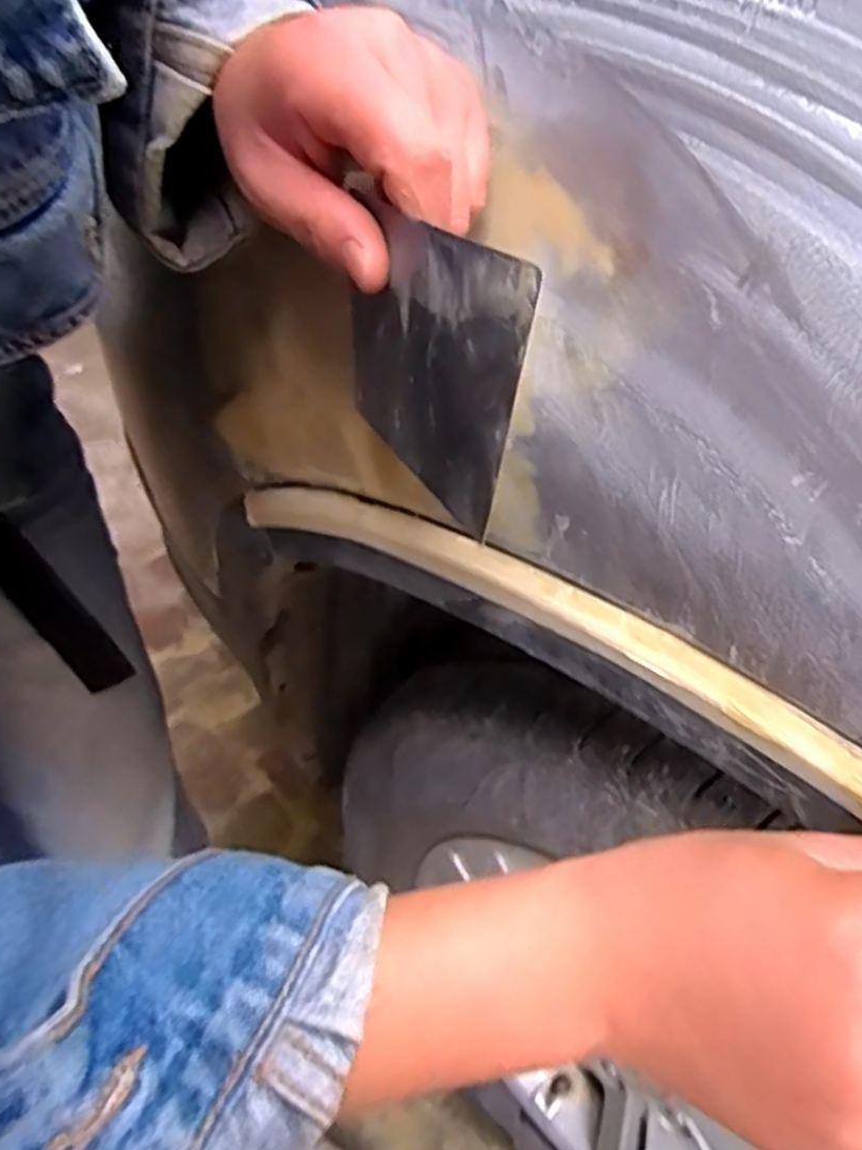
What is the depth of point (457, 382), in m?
0.22
